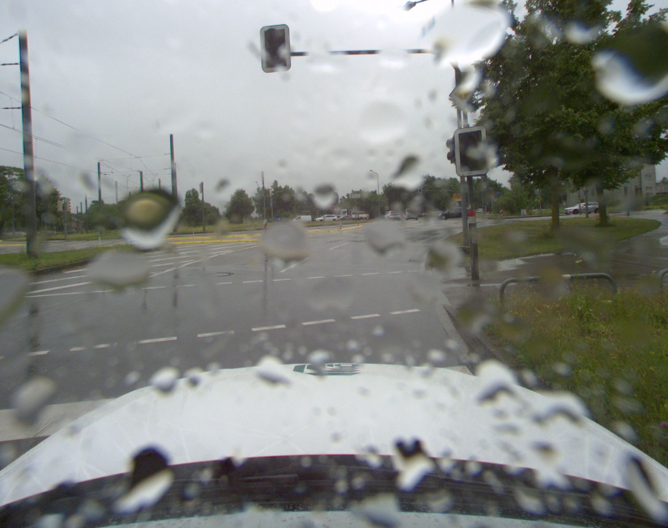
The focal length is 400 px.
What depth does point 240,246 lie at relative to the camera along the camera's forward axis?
18344mm

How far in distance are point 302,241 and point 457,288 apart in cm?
1385

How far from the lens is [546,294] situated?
523cm

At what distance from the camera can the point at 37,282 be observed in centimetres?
938

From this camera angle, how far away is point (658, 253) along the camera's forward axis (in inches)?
424

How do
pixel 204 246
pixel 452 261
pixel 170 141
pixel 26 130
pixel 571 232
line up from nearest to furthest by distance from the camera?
pixel 452 261
pixel 26 130
pixel 204 246
pixel 571 232
pixel 170 141

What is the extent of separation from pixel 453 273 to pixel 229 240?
589 inches

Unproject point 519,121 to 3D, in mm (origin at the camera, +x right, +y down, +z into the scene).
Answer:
(8054, -6167, 17024)

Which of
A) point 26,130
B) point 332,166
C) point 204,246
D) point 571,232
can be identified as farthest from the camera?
point 332,166

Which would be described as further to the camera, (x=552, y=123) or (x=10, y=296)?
(x=552, y=123)

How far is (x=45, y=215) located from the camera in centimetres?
7106

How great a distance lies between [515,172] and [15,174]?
277ft

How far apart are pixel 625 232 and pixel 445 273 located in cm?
1364

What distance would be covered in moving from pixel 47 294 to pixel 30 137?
9648 millimetres

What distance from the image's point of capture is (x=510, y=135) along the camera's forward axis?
16.9m

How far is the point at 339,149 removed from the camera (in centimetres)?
4413

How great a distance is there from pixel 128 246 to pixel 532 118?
56.1ft

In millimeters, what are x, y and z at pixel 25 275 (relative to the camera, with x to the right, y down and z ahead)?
(-7792, 257, 9898)

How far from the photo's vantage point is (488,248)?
44.8ft

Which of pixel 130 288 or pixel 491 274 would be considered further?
pixel 491 274

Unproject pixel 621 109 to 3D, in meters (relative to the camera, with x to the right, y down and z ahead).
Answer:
(10.98, -5.88, 15.01)

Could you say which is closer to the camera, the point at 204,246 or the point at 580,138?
the point at 580,138

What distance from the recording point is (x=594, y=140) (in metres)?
14.5
